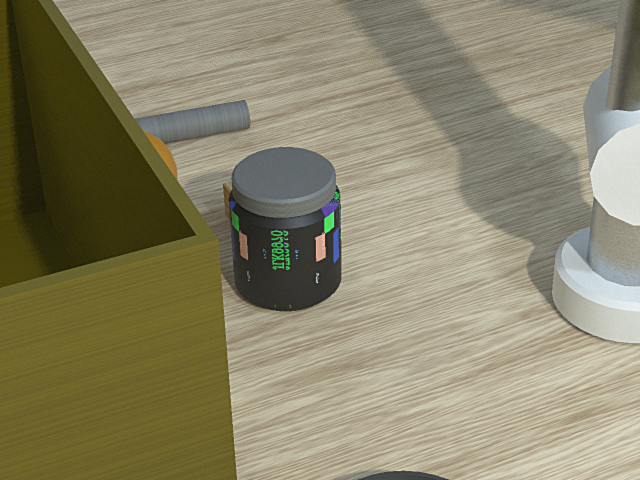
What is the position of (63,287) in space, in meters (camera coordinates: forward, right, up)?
(0.607, -0.116, -0.021)

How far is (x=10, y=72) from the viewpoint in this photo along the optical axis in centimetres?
97.2

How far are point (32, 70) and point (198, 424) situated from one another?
0.358 metres

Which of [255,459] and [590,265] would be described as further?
[590,265]

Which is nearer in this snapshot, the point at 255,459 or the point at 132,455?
the point at 132,455

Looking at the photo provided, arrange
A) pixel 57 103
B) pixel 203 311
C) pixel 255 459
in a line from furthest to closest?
pixel 57 103 → pixel 255 459 → pixel 203 311

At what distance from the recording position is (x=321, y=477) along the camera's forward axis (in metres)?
0.807

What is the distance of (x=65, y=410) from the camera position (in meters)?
0.645

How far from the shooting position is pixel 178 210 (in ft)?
2.143

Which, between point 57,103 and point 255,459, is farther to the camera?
point 57,103

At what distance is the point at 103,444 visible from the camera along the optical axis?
26.25 inches

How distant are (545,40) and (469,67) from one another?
92 millimetres

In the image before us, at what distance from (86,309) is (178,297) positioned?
0.045 metres

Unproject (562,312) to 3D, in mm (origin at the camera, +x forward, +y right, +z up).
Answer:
(923, 167, -50)

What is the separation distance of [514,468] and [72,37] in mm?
371

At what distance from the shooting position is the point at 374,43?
1273 millimetres

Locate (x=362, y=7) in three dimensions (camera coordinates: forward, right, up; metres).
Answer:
(1.338, 0.042, 0.231)

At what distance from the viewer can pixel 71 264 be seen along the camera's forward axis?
38.81 inches

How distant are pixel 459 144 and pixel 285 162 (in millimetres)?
243

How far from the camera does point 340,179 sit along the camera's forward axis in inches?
42.46

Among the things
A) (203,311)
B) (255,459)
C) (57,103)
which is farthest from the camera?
(57,103)

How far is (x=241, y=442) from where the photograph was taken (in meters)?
0.833

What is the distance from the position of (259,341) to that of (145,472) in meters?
0.235
